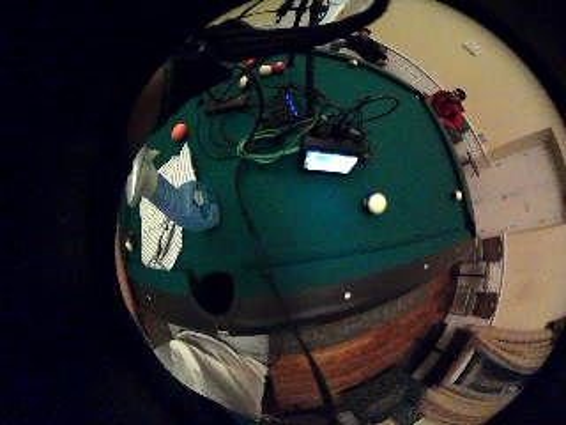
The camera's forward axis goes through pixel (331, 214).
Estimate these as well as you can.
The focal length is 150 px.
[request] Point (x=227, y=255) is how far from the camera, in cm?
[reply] 24.5 cm
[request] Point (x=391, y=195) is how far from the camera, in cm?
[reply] 36.9 cm
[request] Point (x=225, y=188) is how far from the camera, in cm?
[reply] 26.5 cm
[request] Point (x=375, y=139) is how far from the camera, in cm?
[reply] 39.3 cm
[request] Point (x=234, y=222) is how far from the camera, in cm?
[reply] 26.1 cm
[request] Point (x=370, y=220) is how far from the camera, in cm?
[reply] 33.9 cm
